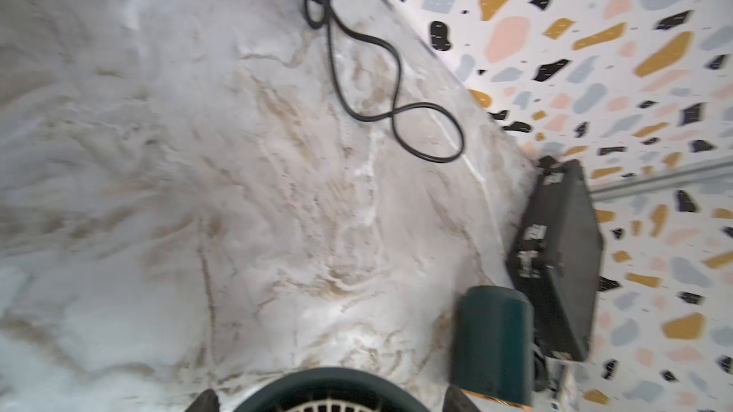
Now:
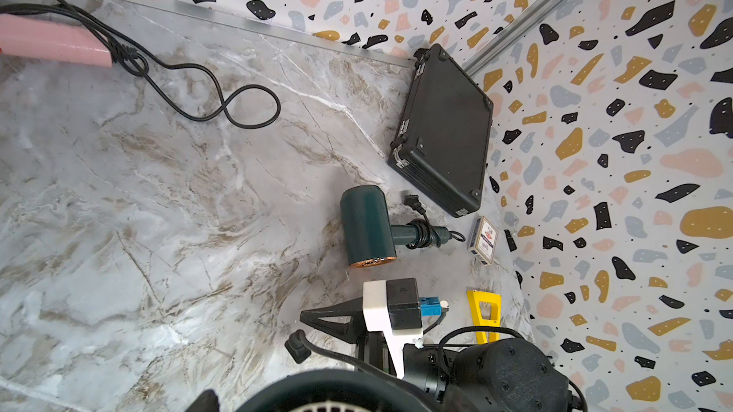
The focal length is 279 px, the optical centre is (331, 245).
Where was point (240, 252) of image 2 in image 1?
[343, 317]
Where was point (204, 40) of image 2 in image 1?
[385, 31]
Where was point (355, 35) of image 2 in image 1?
[505, 112]
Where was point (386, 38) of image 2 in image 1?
[529, 130]
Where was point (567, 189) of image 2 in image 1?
[666, 375]
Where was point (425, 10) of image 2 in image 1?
[585, 123]
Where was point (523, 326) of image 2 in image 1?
out of view
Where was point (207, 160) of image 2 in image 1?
[346, 170]
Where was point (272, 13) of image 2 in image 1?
[447, 46]
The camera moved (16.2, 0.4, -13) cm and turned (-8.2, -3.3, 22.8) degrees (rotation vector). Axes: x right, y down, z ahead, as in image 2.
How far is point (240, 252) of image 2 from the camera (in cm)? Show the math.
In image 1: (343, 317)
Lens distortion: small
Without the rotation = (343, 317) rotated by (8.2, 3.3, -22.8) degrees = (377, 264)
Shift in x = 377 - 240 = 137 px
Pixels from centre = 377 - 331 = 46 px
Depth = (focal length × move right - pixels from centre × move ahead) / shift = (279 × 16.2 - 46 × (-13)) / 137 = (4519.8 - (-598)) / 137 = 5117.8 / 137 = 37.4 cm
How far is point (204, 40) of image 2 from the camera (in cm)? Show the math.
In image 1: (385, 31)
Lens distortion: small, but non-square pixels can throw off triangulation
Depth by eye ≈ 40.9 cm
